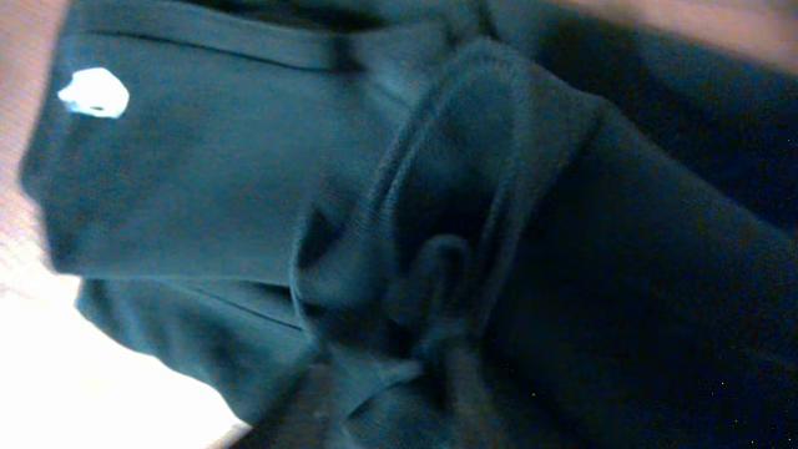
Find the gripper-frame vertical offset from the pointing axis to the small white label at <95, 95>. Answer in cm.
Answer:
Move 5.4 cm up.
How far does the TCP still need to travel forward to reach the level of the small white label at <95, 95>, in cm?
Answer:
Roughly 7.0 cm.
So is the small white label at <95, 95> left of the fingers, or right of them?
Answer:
Hmm, left.
